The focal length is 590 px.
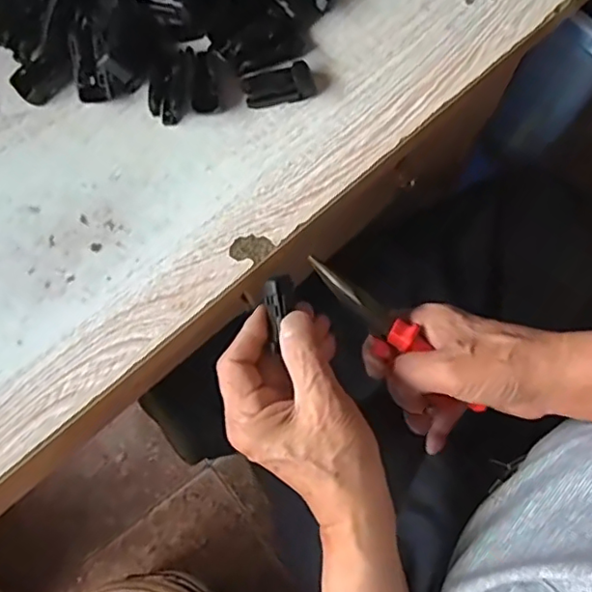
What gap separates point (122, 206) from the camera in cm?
39.7

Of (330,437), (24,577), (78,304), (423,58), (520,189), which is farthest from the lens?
(24,577)

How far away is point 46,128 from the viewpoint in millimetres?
415

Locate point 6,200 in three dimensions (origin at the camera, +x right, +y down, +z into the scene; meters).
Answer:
(-0.184, -0.059, 0.401)

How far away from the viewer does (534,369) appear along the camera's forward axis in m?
0.34

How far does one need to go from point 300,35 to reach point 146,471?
0.88 metres

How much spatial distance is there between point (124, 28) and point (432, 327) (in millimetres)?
273

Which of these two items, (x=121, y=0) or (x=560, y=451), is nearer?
(x=560, y=451)

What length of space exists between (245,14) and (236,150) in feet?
0.29

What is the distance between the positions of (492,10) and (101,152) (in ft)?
0.93

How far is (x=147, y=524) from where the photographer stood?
3.463ft

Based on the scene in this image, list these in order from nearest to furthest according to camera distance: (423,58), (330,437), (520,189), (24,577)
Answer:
(330,437) → (423,58) → (520,189) → (24,577)

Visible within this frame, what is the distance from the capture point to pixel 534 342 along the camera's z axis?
0.35m

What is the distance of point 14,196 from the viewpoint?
1.319ft

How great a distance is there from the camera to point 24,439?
354 millimetres

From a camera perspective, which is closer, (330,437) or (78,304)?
(330,437)

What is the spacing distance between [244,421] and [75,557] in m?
0.88

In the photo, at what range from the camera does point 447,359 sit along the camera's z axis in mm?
355

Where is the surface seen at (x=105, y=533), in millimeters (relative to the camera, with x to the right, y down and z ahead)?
(-339, 430, 1052)

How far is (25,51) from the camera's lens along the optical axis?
0.42m

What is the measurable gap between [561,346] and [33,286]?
0.33 m

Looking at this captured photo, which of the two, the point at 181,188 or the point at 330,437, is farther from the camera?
the point at 181,188

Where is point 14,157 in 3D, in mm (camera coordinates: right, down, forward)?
(-182, -87, 410)
